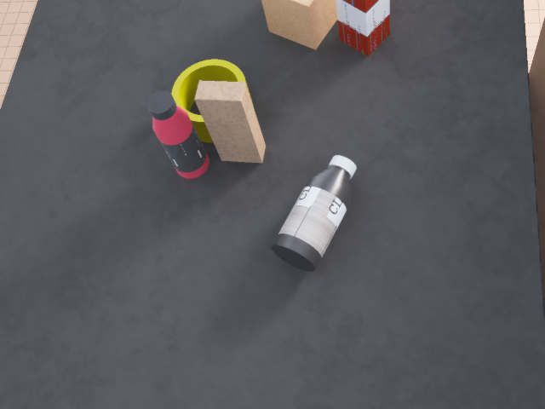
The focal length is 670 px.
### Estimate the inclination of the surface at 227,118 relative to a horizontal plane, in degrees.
90

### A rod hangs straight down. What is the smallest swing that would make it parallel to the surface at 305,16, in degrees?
0

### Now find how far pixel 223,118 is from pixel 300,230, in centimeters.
15.3

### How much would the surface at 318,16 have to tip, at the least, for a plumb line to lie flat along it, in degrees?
0

